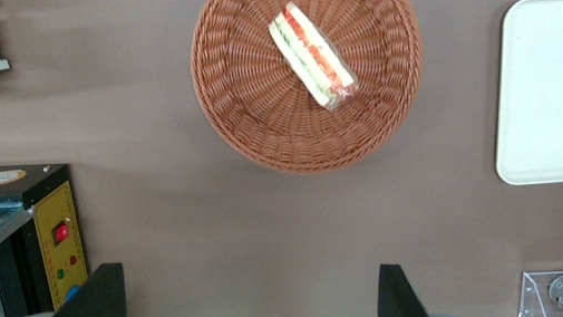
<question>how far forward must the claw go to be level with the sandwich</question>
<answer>roughly 36.5 centimeters</answer>
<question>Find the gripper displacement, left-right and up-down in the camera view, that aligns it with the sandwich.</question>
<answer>right: 4.4 centimeters and up: 8.2 centimeters</answer>
